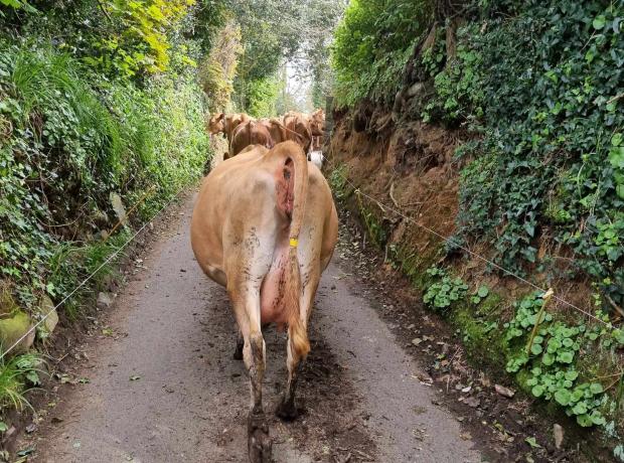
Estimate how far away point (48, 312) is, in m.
3.826
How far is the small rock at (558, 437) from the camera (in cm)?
304.3
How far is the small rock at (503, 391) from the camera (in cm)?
352.1
